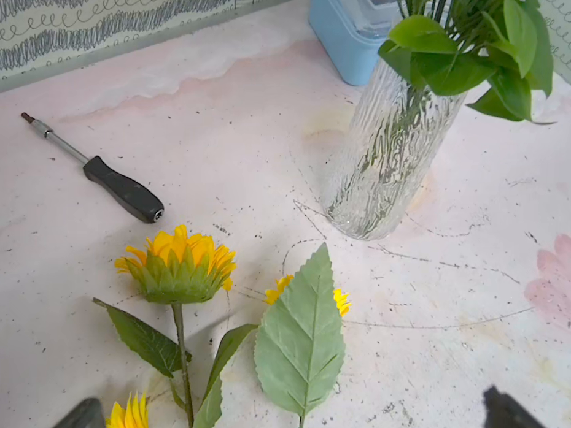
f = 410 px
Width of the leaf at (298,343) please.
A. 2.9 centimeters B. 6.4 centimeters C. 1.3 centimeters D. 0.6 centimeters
B
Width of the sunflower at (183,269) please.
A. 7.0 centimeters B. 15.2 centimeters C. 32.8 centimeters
A
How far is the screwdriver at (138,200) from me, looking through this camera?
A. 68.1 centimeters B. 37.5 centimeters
B
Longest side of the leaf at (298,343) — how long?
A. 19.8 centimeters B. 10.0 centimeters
B
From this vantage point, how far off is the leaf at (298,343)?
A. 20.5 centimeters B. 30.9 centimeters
B
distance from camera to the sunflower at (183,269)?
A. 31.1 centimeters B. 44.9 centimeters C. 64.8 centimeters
A
